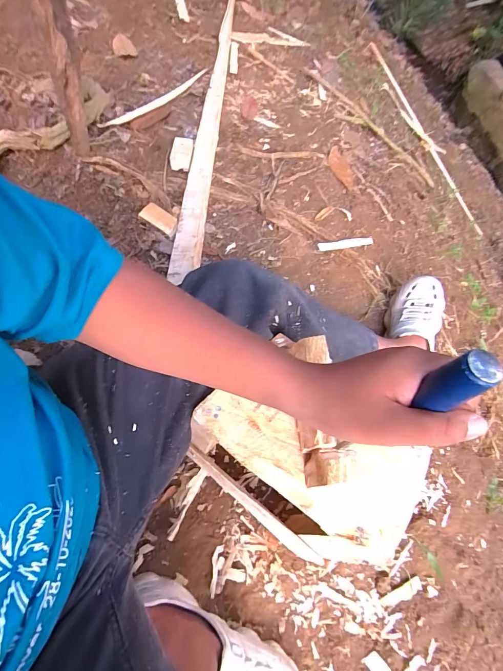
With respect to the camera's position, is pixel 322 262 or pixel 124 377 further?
pixel 322 262

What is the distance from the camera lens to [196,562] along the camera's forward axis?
20.79 inches

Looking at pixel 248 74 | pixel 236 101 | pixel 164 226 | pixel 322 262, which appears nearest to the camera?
pixel 164 226

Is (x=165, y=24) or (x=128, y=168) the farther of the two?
(x=165, y=24)

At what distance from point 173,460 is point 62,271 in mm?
266

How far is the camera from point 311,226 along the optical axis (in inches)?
33.80

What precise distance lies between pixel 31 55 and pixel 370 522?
1313 mm

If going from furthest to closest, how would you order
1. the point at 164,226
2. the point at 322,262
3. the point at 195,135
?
the point at 195,135 → the point at 322,262 → the point at 164,226

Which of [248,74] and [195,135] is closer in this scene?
[195,135]

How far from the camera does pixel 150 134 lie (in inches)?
35.44

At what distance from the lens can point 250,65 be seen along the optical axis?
1.225m

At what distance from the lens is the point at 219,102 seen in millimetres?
988

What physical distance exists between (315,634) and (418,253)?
3.216 ft

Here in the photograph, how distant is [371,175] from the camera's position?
1.074 meters

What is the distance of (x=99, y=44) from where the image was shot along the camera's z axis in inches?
43.32

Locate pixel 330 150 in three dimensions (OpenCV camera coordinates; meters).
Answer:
(0.236, -0.551, 1.020)

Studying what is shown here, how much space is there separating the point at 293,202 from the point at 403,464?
0.679 metres

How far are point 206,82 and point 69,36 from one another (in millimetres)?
543

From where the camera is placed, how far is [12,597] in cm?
20.7

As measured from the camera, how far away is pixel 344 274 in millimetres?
828

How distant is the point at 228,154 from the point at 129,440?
0.805 meters

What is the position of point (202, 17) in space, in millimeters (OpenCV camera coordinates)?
(-198, -1272, 1369)

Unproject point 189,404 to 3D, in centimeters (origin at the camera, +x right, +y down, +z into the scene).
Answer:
(-7.6, 8.5, 42.3)
